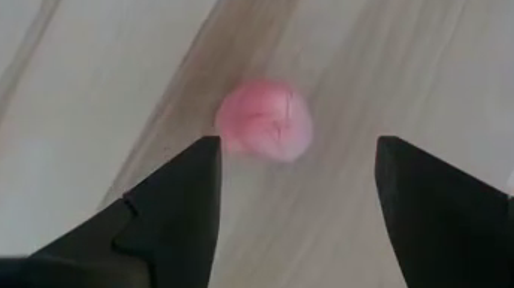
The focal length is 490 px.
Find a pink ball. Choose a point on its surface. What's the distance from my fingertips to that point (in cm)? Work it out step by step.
Where the fingertips would meet: at (304, 162), depth ≈ 11.0 cm
Pink ball: at (266, 120), depth ≈ 15.2 cm
Forward = object depth - fingertip depth = 15.2 - 11.0 = 4.2 cm
Right of the fingertips ≈ -0.8 cm
Down from the fingertips ≈ -0.6 cm
Distance = √(forward² + right² + down²) = √(4.2² + (-0.8)² + (-0.6)²) = 4.3 cm
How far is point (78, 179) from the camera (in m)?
0.163
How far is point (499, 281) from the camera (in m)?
0.061
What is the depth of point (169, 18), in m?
0.160
